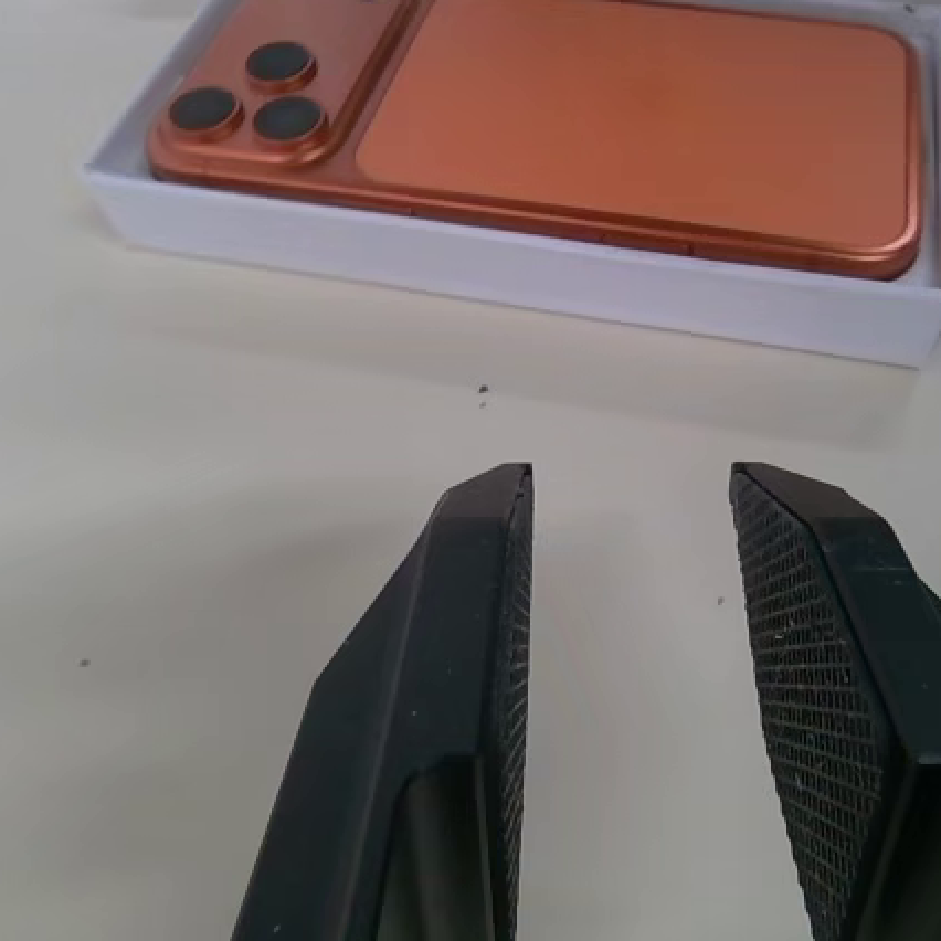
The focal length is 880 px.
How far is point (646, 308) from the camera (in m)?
0.177
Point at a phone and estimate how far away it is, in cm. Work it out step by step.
Position in the image: (738, 135)
Opposite edges: (192, 71), (922, 158)
Size in pixels = √((922 - 192)² + (158 - 71)²) = 735 px
True size ≈ 15.5 cm
Distance from the camera = focal length · true size / size in pixels = 880 · 15.5 / 735 = 18.6 cm
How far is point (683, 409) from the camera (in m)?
0.174
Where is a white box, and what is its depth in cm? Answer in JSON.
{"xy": [767, 305], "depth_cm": 17.0}
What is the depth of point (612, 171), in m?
0.173
